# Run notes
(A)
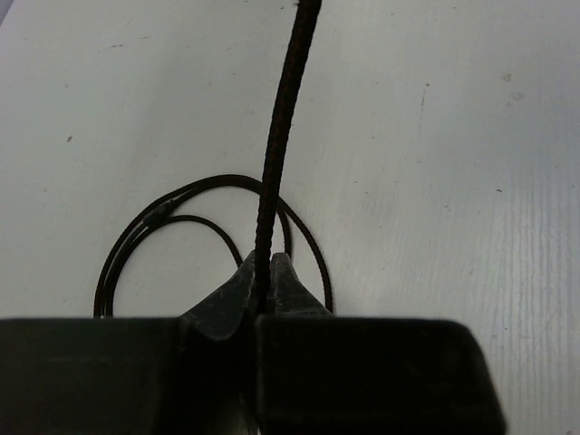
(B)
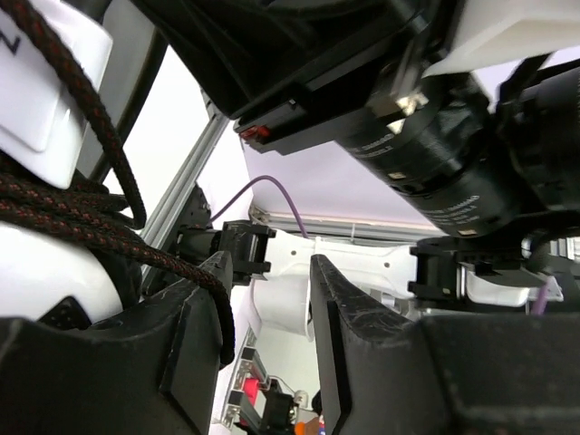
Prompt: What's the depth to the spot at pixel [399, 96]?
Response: Around 9.6 cm.

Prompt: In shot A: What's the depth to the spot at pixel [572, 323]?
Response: Around 17.9 cm.

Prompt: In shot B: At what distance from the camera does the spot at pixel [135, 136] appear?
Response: Around 42.4 cm.

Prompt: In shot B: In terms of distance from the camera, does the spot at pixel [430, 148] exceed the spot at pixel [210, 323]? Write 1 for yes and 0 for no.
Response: 1

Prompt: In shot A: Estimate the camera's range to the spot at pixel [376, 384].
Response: Around 3.1 cm.

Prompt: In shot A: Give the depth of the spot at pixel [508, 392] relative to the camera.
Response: Around 17.8 cm.

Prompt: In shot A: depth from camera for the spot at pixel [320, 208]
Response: Around 24.3 cm.

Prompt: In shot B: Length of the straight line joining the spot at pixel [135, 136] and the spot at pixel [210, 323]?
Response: Around 37.3 cm.

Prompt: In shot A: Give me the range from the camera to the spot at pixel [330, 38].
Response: Around 28.6 cm.

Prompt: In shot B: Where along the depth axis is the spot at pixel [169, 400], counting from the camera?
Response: Around 7.5 cm.

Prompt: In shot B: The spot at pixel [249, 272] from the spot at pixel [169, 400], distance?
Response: Around 39.4 cm.

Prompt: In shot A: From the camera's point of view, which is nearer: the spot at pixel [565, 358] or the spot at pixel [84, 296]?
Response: The spot at pixel [565, 358].

